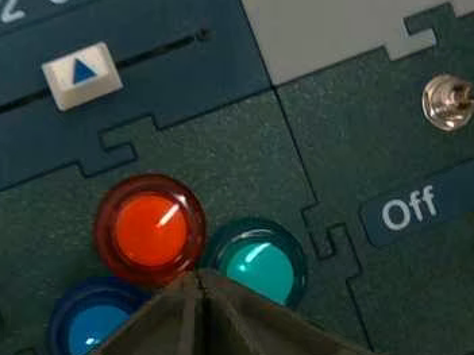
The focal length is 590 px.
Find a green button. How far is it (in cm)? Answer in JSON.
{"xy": [258, 263], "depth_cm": 16.8}
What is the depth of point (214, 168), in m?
0.175
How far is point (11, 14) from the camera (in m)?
0.170
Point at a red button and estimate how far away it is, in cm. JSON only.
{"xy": [149, 227], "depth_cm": 16.5}
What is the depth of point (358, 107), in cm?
17.9
